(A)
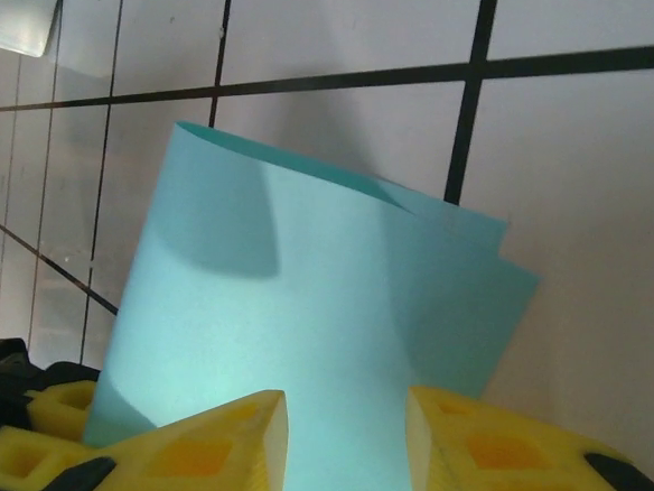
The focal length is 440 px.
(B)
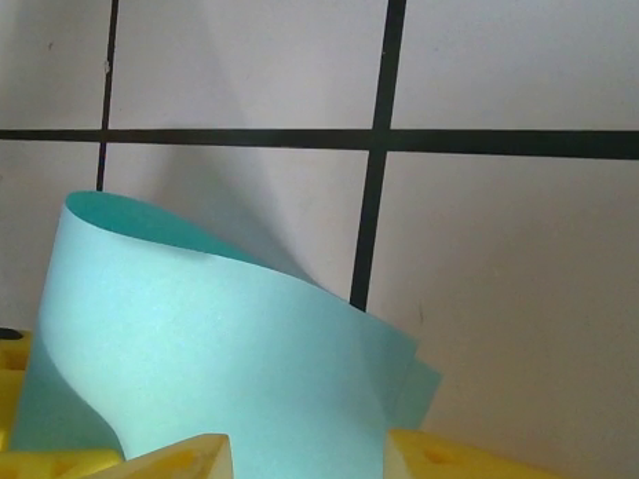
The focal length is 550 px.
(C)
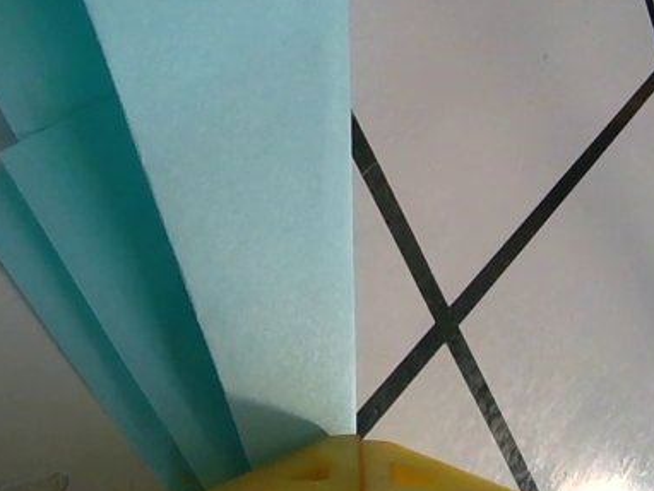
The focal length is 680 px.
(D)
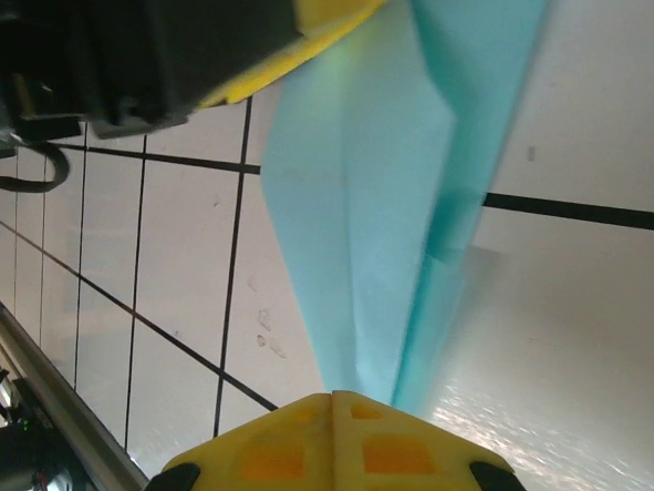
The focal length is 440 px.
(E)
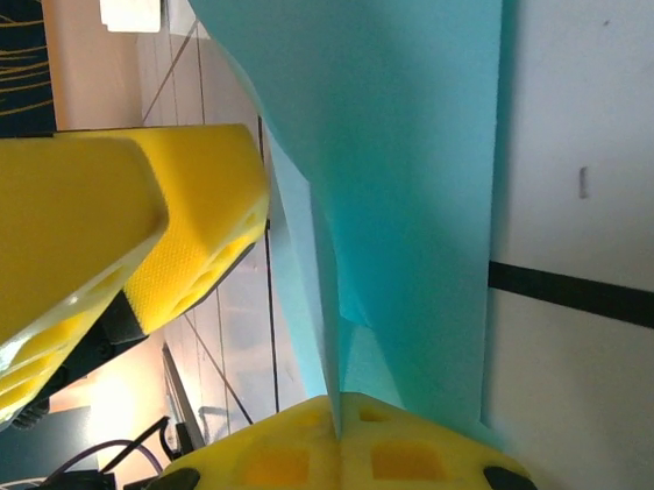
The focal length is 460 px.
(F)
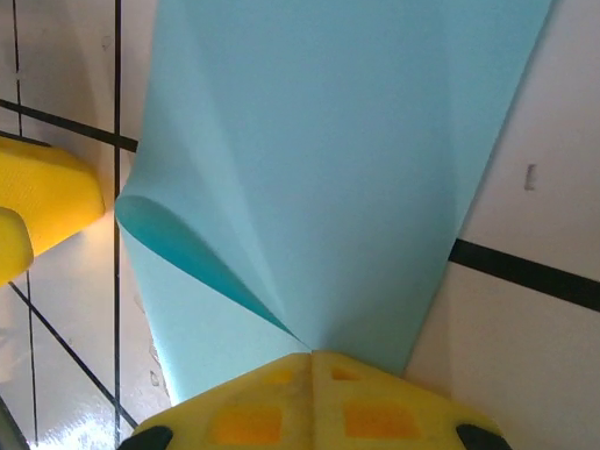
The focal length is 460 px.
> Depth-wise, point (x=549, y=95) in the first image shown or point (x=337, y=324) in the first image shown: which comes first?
Point (x=549, y=95) in the first image shown.
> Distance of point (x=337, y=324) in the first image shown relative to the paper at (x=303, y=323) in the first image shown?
Roughly 9 mm.
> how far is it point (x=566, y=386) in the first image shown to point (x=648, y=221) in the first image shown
Roughly 31 mm.
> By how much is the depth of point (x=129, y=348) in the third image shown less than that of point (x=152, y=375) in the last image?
74 mm.
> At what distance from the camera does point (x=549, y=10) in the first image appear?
Roughly 82 mm.
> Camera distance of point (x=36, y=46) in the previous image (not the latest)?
Roughly 602 mm.
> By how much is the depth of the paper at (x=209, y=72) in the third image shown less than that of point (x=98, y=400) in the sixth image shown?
112 mm.
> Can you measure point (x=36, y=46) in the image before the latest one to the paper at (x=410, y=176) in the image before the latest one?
Roughly 703 mm.
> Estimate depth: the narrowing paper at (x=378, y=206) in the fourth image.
Roughly 150 mm.
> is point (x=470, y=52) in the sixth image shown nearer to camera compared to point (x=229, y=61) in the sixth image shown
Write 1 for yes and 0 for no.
1
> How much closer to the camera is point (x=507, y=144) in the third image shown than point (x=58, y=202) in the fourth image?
254 mm.
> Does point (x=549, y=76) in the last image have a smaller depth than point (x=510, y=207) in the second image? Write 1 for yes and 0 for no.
1
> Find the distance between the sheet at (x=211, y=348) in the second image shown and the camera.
Roughly 112 mm.
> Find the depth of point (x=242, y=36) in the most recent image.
Roughly 99 mm.
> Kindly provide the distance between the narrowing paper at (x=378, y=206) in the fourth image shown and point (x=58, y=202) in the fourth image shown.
Roughly 341 mm.
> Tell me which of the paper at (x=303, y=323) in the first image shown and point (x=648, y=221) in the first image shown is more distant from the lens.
The paper at (x=303, y=323) in the first image shown.
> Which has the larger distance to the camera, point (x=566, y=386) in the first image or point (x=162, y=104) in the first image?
Point (x=162, y=104) in the first image.
